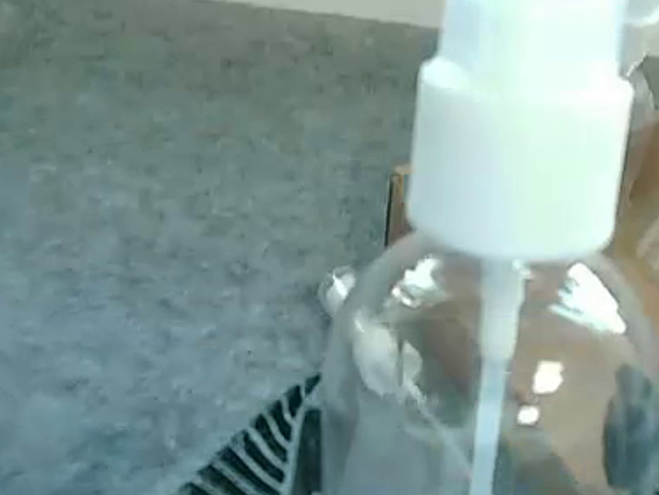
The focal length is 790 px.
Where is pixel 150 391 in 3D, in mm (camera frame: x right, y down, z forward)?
(-56, 46, 265)

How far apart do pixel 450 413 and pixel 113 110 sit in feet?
1.04

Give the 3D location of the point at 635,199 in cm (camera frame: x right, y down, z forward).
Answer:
(13.2, -2.1, 33.0)

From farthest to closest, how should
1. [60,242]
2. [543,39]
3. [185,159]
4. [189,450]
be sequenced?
[185,159] > [60,242] > [189,450] > [543,39]

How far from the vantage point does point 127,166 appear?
0.35 metres

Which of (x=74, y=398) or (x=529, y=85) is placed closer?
(x=529, y=85)

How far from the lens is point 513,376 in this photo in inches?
3.44

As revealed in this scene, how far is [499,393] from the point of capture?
0.09 metres

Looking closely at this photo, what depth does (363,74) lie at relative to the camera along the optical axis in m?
0.40

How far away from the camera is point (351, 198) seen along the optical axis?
0.33m

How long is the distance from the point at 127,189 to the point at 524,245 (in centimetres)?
27.4

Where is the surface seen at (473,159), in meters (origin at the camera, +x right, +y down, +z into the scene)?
(0.015, -0.009, 0.083)

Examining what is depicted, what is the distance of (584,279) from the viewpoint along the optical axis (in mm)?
90

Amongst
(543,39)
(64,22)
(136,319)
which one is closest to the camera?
(543,39)

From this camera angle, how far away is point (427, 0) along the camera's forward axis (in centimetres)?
43.2

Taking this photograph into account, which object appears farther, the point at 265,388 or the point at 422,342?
the point at 265,388

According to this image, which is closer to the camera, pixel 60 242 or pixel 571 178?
pixel 571 178

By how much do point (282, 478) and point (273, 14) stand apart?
378 millimetres

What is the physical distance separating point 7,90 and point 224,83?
96 millimetres

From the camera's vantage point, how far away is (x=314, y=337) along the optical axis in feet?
0.92

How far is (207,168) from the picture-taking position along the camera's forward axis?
1.141 feet

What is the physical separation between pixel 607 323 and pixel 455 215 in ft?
0.08

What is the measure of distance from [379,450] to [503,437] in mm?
16
